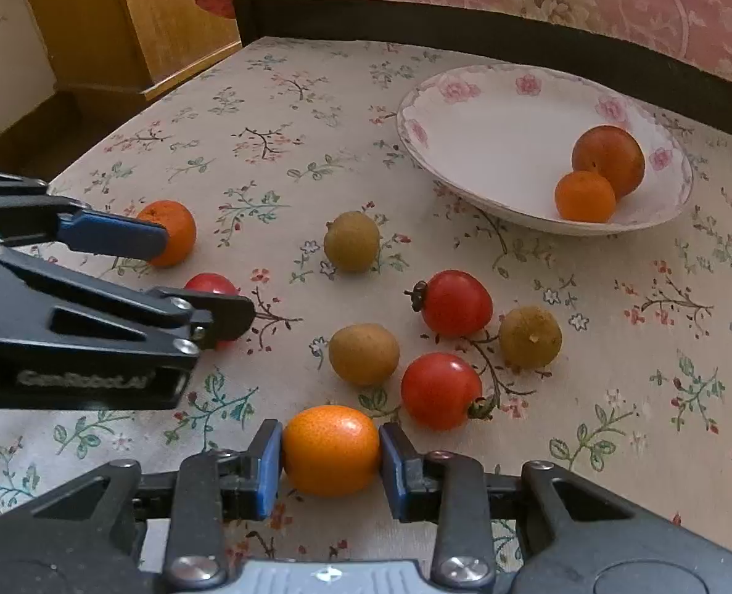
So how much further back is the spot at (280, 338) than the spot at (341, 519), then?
around 2.0 inches
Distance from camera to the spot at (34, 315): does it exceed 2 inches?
yes
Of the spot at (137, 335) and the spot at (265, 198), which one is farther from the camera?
the spot at (265, 198)
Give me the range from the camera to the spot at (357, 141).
around 11.8 inches
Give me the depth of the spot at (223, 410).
around 7.1 inches
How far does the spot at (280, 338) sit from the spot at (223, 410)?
around 1.6 inches
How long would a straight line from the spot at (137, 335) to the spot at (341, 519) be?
around 3.8 inches
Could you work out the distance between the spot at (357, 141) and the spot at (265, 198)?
around 3.1 inches
